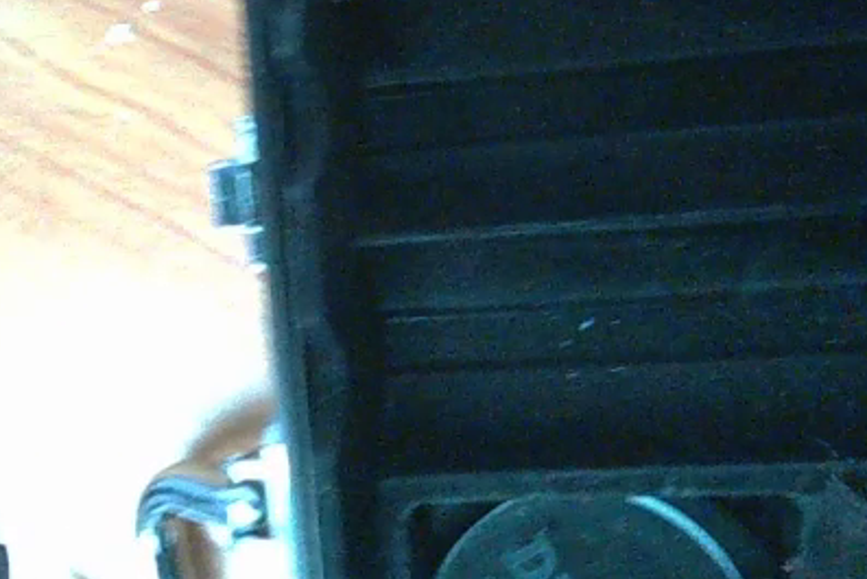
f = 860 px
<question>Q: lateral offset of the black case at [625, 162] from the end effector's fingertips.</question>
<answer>4.2 cm to the right</answer>
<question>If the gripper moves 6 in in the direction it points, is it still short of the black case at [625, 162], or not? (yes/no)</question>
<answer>no</answer>
